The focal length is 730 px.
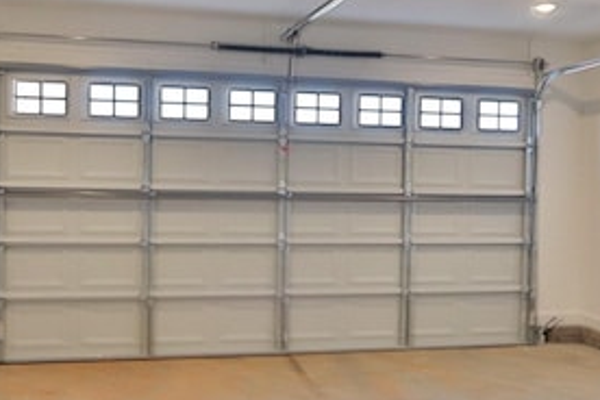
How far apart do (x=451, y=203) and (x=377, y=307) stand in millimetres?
1117

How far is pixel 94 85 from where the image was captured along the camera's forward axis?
5.75m

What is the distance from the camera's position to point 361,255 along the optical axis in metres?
6.23

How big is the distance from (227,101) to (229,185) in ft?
2.27

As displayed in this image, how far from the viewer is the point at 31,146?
565 centimetres

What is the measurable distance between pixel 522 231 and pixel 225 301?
8.90 feet

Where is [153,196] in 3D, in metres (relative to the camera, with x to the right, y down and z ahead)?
(-1.16, -0.02, 5.80)

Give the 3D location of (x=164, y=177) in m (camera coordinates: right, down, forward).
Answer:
(-1.08, -0.18, 5.86)

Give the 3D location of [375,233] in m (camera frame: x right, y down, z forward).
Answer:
(0.64, 0.29, 6.24)

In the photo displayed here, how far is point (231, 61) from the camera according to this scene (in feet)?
19.5

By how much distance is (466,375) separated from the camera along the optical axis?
5.42 meters

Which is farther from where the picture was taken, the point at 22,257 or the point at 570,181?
the point at 570,181

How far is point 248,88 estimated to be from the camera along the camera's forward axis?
603 cm

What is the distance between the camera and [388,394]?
488 cm

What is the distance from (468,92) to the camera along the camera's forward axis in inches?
252

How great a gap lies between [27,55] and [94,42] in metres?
0.51

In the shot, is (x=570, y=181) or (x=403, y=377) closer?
(x=403, y=377)

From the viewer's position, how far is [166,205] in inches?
231

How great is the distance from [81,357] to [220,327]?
110 cm

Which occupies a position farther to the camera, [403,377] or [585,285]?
[585,285]

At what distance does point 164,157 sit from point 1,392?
2.11m
